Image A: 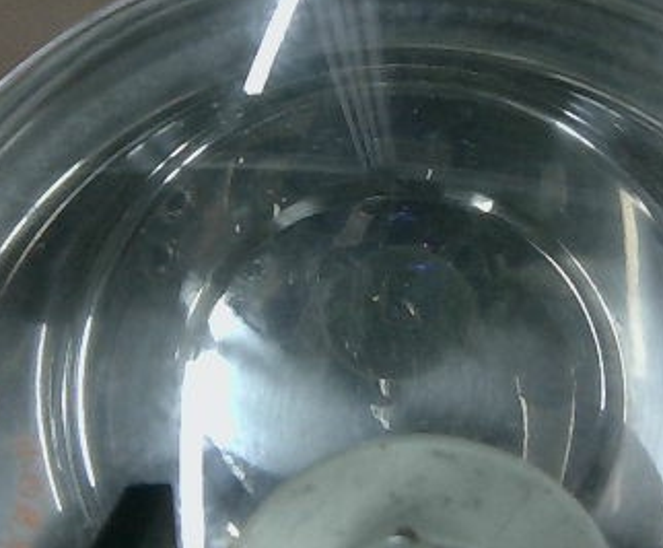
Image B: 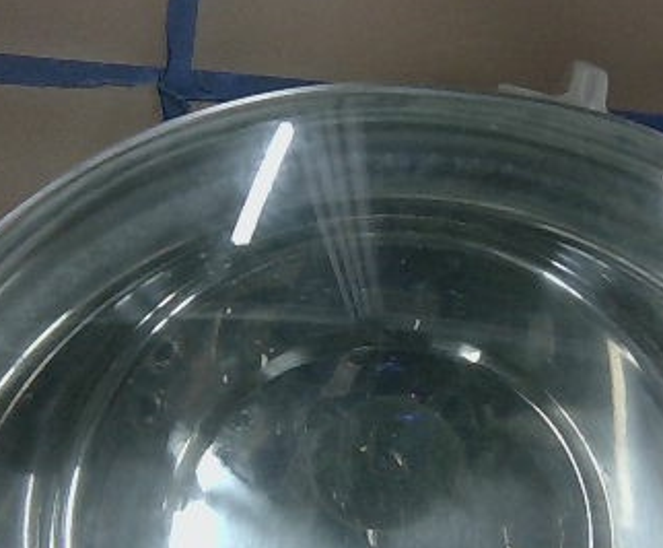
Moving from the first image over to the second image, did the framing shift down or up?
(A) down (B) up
(B)
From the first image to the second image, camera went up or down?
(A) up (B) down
(A)
